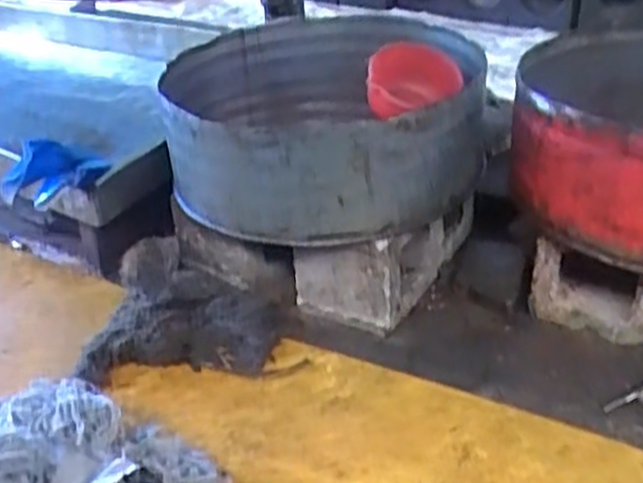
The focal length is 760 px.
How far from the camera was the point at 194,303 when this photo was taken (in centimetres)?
130.8

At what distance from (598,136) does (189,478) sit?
2.260ft

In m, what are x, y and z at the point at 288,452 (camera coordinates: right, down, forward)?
(-0.045, 0.290, 1.042)

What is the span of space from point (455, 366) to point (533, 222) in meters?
0.255

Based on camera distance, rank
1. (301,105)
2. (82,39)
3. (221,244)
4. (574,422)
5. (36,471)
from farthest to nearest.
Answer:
(82,39), (301,105), (221,244), (574,422), (36,471)

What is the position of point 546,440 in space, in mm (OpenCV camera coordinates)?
(303, 268, 1022)

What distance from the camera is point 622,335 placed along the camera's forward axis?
3.803 ft

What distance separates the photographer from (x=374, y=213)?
1.109 m

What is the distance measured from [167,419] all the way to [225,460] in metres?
0.140

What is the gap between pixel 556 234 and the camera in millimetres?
1107

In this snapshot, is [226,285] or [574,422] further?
[226,285]

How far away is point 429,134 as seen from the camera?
1.097 metres

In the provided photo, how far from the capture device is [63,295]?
4.596 ft

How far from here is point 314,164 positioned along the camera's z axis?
106.7 centimetres

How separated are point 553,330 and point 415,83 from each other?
1.637 feet

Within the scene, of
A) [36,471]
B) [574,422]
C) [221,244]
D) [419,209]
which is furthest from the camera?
[221,244]

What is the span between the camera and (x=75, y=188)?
130.7 cm

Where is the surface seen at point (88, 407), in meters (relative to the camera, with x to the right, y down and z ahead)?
(-0.299, 0.213, 0.969)

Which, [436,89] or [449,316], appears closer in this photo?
[449,316]

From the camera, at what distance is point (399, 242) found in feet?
3.813

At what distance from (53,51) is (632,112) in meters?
2.045

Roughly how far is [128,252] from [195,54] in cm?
39.8

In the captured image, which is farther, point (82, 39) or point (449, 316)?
point (82, 39)
